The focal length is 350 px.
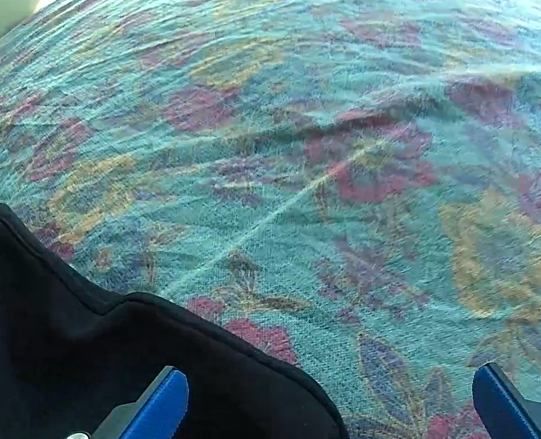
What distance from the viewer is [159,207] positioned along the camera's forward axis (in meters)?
0.182

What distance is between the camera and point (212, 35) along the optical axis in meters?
0.284

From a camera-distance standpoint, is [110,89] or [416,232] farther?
[110,89]

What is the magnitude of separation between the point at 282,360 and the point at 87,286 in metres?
0.108

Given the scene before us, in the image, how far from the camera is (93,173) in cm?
21.1

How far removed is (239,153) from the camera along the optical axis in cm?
19.2

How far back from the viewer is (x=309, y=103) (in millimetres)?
206

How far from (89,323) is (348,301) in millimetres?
125

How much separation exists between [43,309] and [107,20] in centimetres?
41.1

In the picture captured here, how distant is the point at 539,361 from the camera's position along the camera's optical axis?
10.7 cm

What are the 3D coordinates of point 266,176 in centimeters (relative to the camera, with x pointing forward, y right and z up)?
(18.0, -0.2, 2.2)

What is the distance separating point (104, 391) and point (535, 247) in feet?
0.717

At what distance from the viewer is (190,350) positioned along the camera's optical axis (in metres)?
0.135

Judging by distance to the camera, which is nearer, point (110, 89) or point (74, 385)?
point (74, 385)

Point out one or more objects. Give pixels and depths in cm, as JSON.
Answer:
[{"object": "bed", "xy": [443, 129], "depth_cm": 18.1}]

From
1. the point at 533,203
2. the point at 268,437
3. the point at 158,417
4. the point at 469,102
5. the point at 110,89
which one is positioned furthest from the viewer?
the point at 110,89

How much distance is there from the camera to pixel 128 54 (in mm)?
302

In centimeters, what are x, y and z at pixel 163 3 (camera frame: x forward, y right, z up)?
(36.9, -14.6, 27.6)
